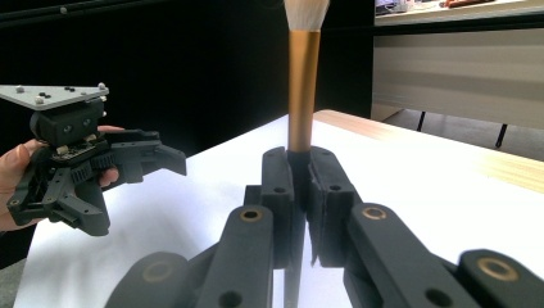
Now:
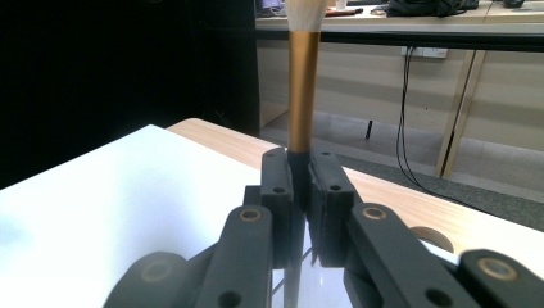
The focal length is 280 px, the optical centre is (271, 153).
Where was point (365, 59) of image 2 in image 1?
[505, 52]
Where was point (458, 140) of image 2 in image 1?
out of view
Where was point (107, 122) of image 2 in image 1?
[228, 119]
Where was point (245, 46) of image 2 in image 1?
[361, 45]
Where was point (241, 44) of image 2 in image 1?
[357, 42]
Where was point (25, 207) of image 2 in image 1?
[203, 175]
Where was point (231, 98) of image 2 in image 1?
[340, 98]
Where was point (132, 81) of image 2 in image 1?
[251, 82]
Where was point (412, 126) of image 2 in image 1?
out of view
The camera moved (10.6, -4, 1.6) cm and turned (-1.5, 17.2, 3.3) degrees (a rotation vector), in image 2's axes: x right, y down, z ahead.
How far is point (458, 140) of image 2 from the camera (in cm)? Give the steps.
Match in image 1: out of view, so can't triangulate
Depth by eye ≈ 126.3 cm
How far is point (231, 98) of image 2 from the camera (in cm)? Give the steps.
Match in image 1: (340, 98)
Lens distortion: small
Corrected for the turn = (340, 98) rotated by (1.5, -17.2, -3.3) degrees = (251, 90)
Shift in x = 251 − 231 = 20 px
Pixels from centre = 251 − 271 = -20 px
Depth = (focal length × move right − pixels from centre × move ahead) / shift = (280 × 10.6 − (-20) × 1.6) / 20 = (2968 − (-32)) / 20 = 3000 / 20 = 150.0 cm
